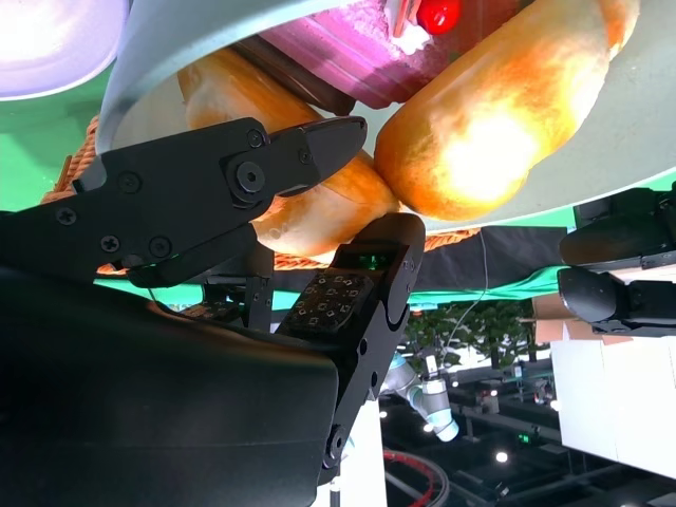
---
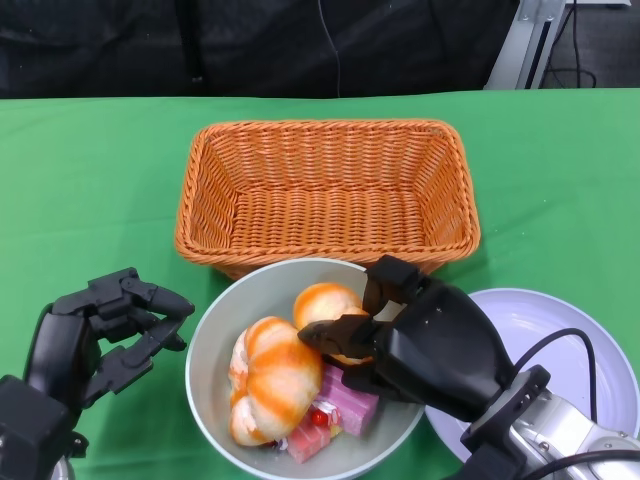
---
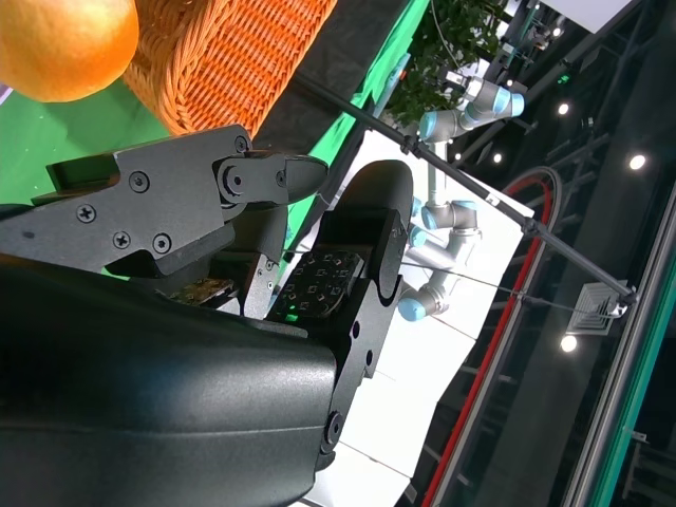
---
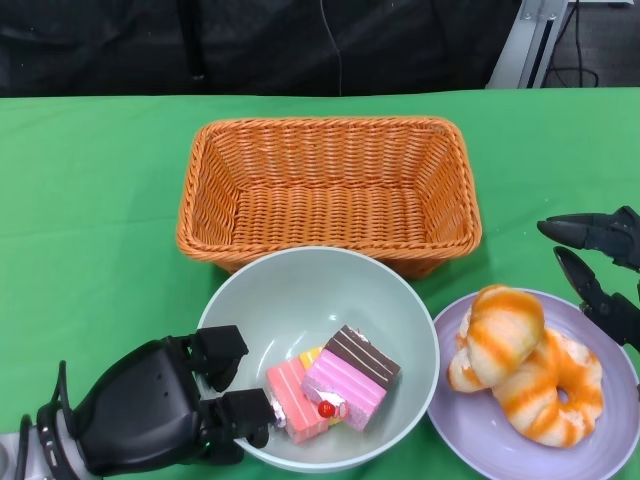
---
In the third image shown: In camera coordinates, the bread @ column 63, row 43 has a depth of 132 mm.
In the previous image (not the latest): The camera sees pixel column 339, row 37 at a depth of 939 mm.
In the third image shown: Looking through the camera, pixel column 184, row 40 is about 214 mm away.
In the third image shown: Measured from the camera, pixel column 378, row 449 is 1922 mm away.
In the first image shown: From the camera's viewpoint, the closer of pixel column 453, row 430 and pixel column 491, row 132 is pixel column 491, row 132.
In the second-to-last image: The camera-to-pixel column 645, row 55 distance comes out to 3825 mm.
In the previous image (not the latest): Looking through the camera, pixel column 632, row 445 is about 2476 mm away.
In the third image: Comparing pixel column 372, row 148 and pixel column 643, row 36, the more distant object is pixel column 643, row 36.
